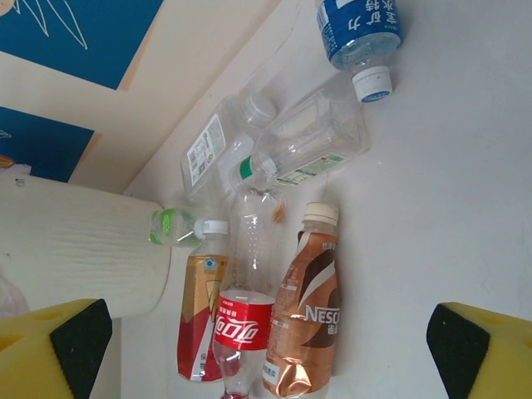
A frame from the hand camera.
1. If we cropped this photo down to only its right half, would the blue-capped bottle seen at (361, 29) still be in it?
yes
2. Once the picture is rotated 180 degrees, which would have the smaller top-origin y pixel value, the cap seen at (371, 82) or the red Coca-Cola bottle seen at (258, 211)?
the red Coca-Cola bottle
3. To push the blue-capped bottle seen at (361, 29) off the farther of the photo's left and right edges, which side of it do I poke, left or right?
right
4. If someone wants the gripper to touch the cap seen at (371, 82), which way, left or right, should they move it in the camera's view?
right
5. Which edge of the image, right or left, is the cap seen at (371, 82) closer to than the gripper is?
right
